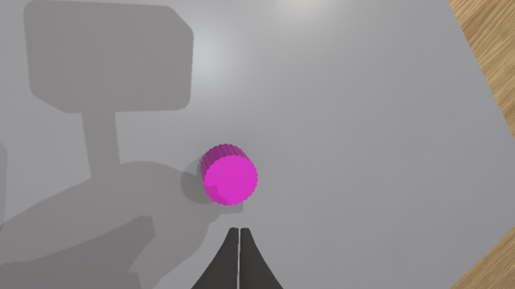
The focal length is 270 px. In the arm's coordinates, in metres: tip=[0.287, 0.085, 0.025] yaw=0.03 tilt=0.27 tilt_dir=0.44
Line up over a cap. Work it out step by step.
Cap: at (228, 175)
Where the gripper would land: (219, 189)
Offset right in the picture ≈ 0.005 m
Offset up in the picture ≈ 0.010 m
Picture right, in the arm's axes = (cos(yaw), sin(yaw)) = (cos(0.03), sin(0.03)) = (1.000, 0.030)
Picture up, in the arm's axes = (-sin(yaw), cos(yaw)) = (-0.030, 1.000)
Move = offset right × picture right + offset up × picture up = 0.005 × (1.000, 0.030) + 0.010 × (-0.030, 1.000) = (0.005, 0.010) m
New position = tip + move = (0.287, 0.085) + (0.005, 0.010) = (0.292, 0.095) m
Distance to move = √(0.005² + 0.010²) = 0.011 m
Lined up to begin with (within 0.02 m)? 0.011 < 0.02, so yes
